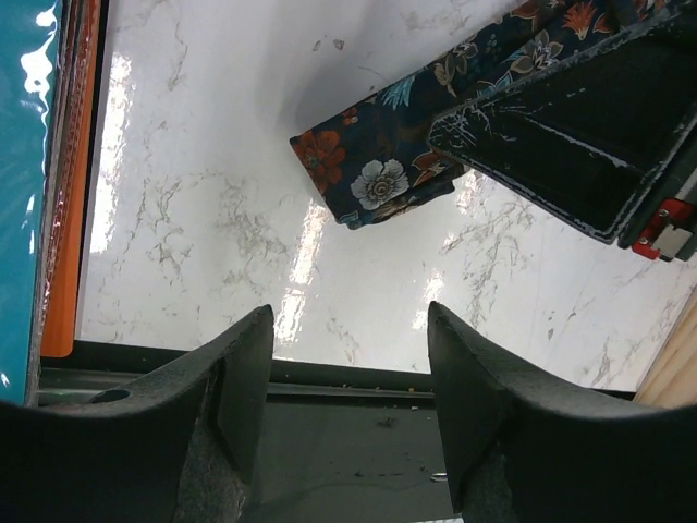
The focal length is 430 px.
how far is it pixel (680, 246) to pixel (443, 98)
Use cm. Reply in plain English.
About 12.2 centimetres, straight-line.
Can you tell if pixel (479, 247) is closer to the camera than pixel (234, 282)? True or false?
false
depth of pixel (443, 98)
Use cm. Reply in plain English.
Roughly 20.4 centimetres from the viewpoint.
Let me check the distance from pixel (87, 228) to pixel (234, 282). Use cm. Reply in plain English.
~7.7 centimetres
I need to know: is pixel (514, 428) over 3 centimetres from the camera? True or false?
true
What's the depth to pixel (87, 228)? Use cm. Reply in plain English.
Its depth is about 20.7 centimetres.
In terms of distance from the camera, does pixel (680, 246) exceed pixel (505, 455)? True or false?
true
